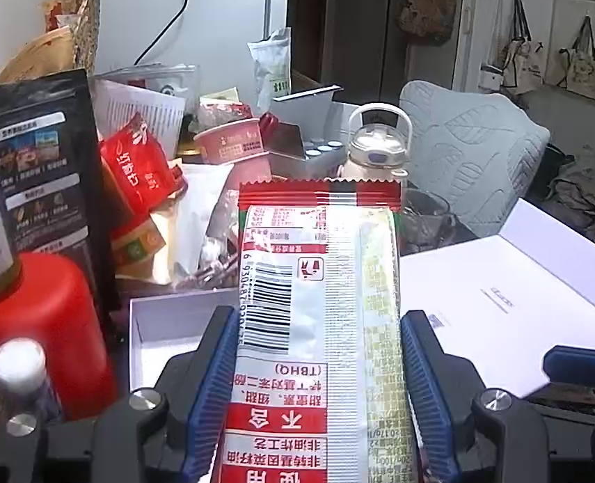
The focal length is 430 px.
Can you tell if the spot at (159, 356) is closer to the camera than the red-and-white snack packet at (317, 390)? True or false? False.
From the camera, how far is the spot at (87, 173)? (in centimetres) Write numbers in words. Thirty-four centimetres.
How far do you reckon the red-and-white snack packet at (317, 390) is from the spot at (335, 289)? (in centimetres) Write numbers in words. Three centimetres.
What's the range from the camera to the spot at (302, 62)? (in centimetres) Write numbers in words. Three hundred seventy-seven centimetres.
Check which of the spot at (335, 289) and the spot at (216, 462) is farther from the camera. The spot at (335, 289).
